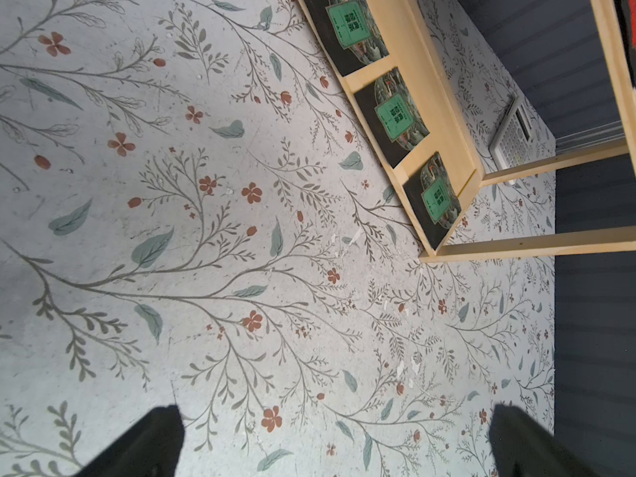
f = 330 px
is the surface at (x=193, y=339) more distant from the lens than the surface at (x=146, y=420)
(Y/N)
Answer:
Y
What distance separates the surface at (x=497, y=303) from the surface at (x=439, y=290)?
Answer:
The distance of the surface at (x=497, y=303) from the surface at (x=439, y=290) is about 15.4 cm.
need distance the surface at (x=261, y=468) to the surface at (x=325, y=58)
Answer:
The Euclidean distance from the surface at (x=261, y=468) to the surface at (x=325, y=58) measures 35.1 cm.
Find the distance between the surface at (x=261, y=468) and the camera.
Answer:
The camera is separated from the surface at (x=261, y=468) by 25.2 cm.
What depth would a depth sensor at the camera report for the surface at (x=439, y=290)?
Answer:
From where the picture was taken, the surface at (x=439, y=290) is about 40.9 cm away.
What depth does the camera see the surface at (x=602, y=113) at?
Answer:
Along the camera's viewing axis, the surface at (x=602, y=113) is 66.6 cm out.
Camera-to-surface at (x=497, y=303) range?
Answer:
The distance from the camera to the surface at (x=497, y=303) is 49.4 cm.
